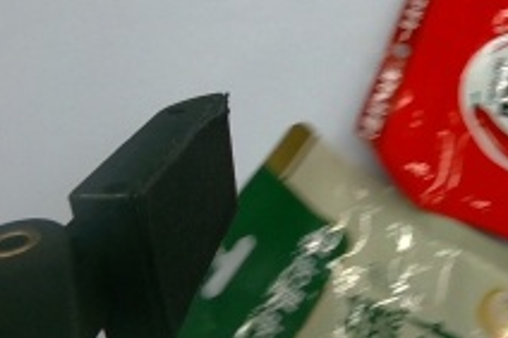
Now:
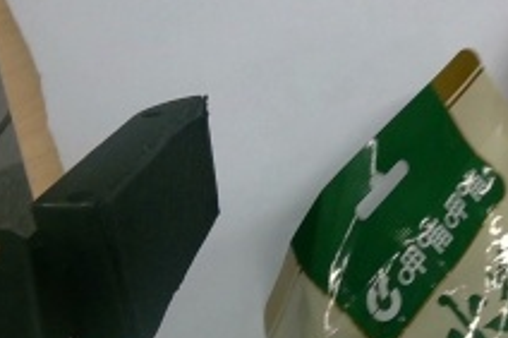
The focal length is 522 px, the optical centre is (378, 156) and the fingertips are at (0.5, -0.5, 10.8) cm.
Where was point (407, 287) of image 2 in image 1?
out of view
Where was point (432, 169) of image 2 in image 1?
[278, 237]
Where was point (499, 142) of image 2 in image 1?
[340, 200]
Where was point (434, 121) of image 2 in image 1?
[273, 194]
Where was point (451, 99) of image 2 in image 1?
[286, 172]
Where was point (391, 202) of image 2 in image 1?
[241, 275]
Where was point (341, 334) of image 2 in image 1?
out of view
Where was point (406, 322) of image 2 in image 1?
out of view
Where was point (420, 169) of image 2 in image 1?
[266, 239]
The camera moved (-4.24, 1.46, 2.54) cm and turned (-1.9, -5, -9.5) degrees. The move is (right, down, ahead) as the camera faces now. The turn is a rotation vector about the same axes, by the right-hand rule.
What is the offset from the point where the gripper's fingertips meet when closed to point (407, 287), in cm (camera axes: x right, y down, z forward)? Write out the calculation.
Match in image 1: out of view, so can't triangulate
Depth by eye ≈ 15.9 cm
Right of the camera = (x - centre x) · depth / focal length = (407 - 378) · 15.9 / 522 = 0.9 cm
Down from the camera = (y - centre y) · depth / focal length = (287 - 156) · 15.9 / 522 = 4.0 cm
From the fingertips = (right, down, depth) - fingertips = (0.9, 4.0, 15.9) - (0.5, -0.5, 10.8) = (0.4, 4.5, 5.1) cm
If I closed now, would that point be between the fingertips? no
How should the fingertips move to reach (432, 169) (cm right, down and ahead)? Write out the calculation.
Match in image 1: (278, 237)
Lens distortion: small
With the camera's turn undone = (278, 237) rotated by (1.9, 5, 9.5) degrees = (314, 205)
Parallax in x = 314 - 432 = -118 px
Pixels from centre = 314 - 378 = -64 px
Depth = (focal length · move right - pixels from centre · move ahead) / parallax = (522 · (-4.24) - (-64) · 2.54) / (-118) = (-2213.28 - (-162.56)) / (-118) = -2050.72 / (-118) = 17.4 cm
Right of the camera = (x - centre x) · depth / focal length = (432 - 378) · 17.4 / 522 = 1.8 cm
Down from the camera = (y - centre y) · depth / focal length = (169 - 156) · 17.4 / 522 = 0.4 cm
From the fingertips = (right, down, depth) - fingertips = (1.8, 0.4, 17.4) - (0.5, -0.5, 10.8) = (1.3, 0.9, 6.6) cm
If I closed now, would that point be between the fingertips? no
